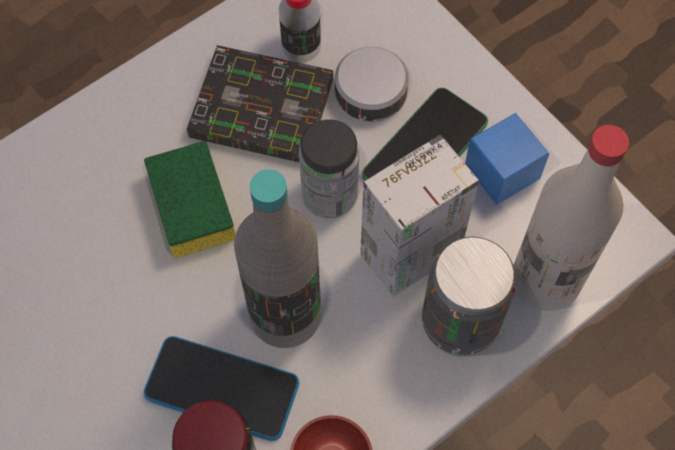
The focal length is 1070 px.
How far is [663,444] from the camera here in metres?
1.710

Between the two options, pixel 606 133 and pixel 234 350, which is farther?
pixel 234 350

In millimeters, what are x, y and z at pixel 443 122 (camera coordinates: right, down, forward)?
(121, -117, 1226)

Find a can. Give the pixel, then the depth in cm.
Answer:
[371,84], 121.7 cm

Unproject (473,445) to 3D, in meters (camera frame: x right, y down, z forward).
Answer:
(0.218, 0.353, 1.710)

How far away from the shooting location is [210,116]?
121.5 centimetres

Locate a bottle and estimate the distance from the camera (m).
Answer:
(571, 224), 0.962 m

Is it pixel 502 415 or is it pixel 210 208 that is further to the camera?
pixel 502 415

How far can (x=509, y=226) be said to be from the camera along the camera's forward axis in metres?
1.180

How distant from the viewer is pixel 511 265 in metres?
1.021

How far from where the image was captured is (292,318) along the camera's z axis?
1.044 m

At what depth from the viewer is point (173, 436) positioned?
3.152ft

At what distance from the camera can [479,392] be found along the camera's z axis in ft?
3.612

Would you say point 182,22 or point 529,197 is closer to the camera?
point 529,197

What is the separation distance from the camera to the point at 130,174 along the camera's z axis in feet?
3.964

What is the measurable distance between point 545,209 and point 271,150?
1.166 feet

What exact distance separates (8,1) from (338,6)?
1.017 m

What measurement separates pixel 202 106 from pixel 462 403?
44.3 centimetres

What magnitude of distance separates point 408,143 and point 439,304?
0.255 meters
